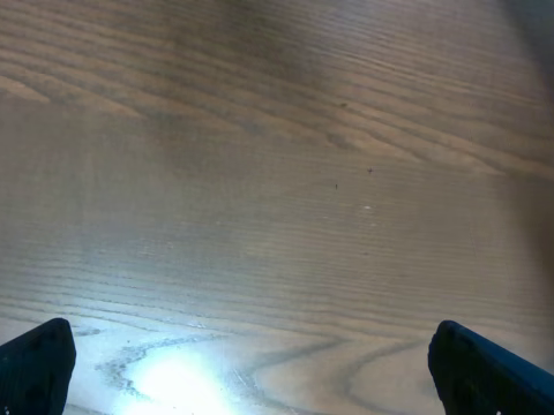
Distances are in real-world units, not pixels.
1. For the log: distance between pixel (60, 211) and pixel (365, 225)?
That's roughly 0.272 metres.
2. If you stretched a string from pixel (129, 176) straight to pixel (219, 312), how long would it be?
Best guess: 0.141 metres.
3. Of pixel (129, 176) and pixel (365, 225), which sits deeper in the scene?
Pixel (365, 225), I'd say.
4. Find the depth of pixel (256, 171).
The camera is 0.339 metres from pixel (256, 171).
5. distance from camera to pixel (76, 69)?
Estimated at 0.297 metres.
6. What's the camera depth reading for pixel (16, 54)?
The depth is 0.284 metres.
7. What's the straight distance from pixel (16, 54) over to pixel (256, 171)?
The distance is about 0.218 metres.
8. In this picture, how far from the camera is pixel (219, 312)?
Pixel (219, 312) sits about 0.328 metres away.
